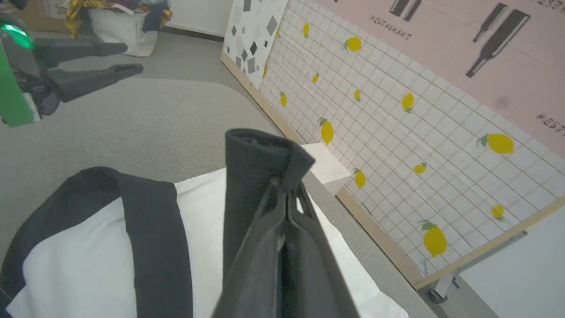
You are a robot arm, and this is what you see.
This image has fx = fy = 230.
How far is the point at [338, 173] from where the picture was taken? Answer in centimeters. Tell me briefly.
The camera sees the point at [338, 173] at a depth of 99.9 centimeters.
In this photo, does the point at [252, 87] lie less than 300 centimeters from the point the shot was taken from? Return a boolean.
true
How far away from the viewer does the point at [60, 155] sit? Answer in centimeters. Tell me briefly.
The distance between the lens and the point at [60, 155] is 33.4 centimeters.
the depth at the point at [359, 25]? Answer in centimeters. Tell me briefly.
From the lens, the point at [359, 25] is about 90.9 centimeters away.
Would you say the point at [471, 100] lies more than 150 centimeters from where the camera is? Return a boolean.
false
